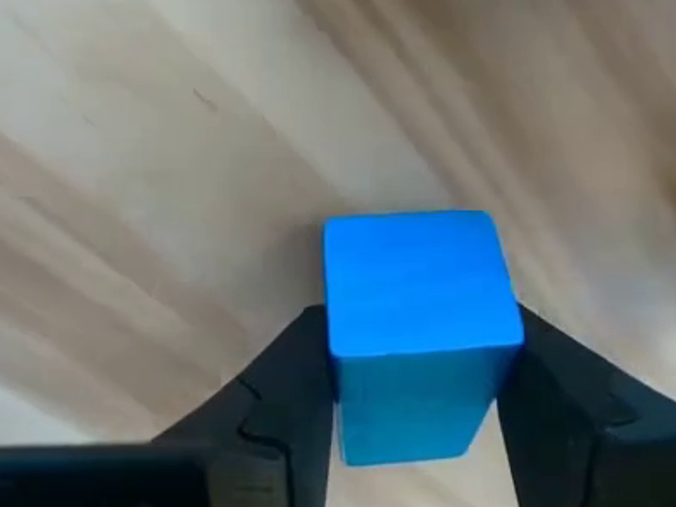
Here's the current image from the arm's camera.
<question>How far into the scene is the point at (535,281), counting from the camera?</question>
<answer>120mm</answer>
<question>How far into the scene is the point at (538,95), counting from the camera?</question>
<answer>98mm</answer>
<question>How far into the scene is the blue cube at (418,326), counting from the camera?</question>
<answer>85mm</answer>
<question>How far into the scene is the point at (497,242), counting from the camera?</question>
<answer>94mm</answer>
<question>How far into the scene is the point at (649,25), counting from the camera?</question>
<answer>92mm</answer>
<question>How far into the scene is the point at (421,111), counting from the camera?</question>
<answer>100mm</answer>
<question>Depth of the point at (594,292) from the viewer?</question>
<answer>122mm</answer>
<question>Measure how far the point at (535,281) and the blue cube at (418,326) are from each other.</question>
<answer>47mm</answer>
